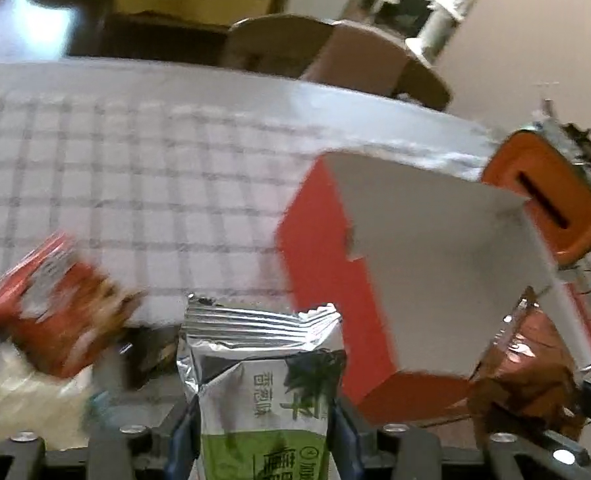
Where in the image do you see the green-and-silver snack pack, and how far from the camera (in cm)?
[263,409], 11.7 cm

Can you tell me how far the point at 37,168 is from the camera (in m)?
0.422

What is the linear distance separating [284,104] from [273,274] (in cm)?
28.7

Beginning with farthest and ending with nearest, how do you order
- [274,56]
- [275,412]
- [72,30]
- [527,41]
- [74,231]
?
[72,30], [527,41], [274,56], [74,231], [275,412]

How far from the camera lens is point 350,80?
0.887 metres

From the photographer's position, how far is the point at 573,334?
44.3cm

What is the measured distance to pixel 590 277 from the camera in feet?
2.312

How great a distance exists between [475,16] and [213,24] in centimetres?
112.1

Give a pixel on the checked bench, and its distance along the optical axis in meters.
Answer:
(72, 166), 0.441 meters

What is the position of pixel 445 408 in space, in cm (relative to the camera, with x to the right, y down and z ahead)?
(12.9, 14.0, 38.9)

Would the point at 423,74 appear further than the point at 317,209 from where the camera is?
Yes

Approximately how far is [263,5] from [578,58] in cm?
137.3

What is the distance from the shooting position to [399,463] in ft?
0.280

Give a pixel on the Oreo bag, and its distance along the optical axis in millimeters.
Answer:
[526,370], 182 millimeters

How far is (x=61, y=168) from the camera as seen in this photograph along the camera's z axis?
1.424ft

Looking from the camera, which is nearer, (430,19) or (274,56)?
(274,56)

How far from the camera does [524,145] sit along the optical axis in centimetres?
60.3

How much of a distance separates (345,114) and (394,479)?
2.136ft

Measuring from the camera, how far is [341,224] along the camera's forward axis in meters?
0.377

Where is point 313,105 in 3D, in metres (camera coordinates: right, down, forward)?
(0.026, -0.187, 0.672)
